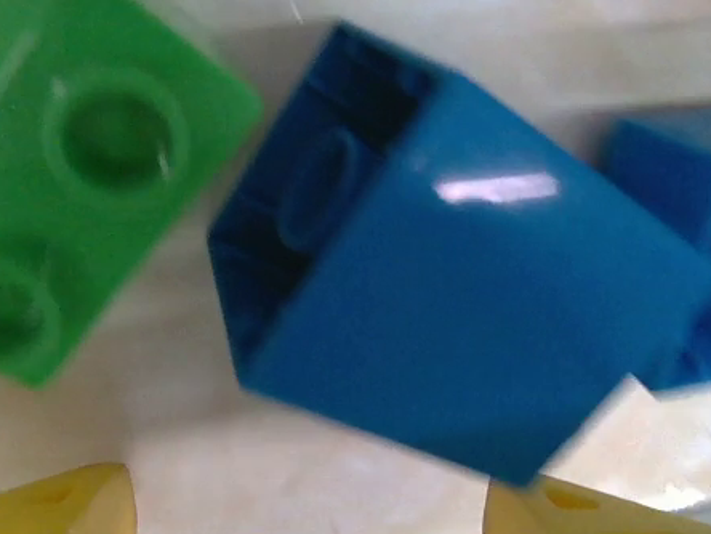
Tapping the green brick at pixel (x=12, y=127) on its left side as the camera sees it: will that move the green brick at pixel (x=12, y=127) away from the blue brick at pixel (x=437, y=286)? no
In a left-to-right scan of the image, is the green brick at pixel (x=12, y=127) met after or before the midpoint? before
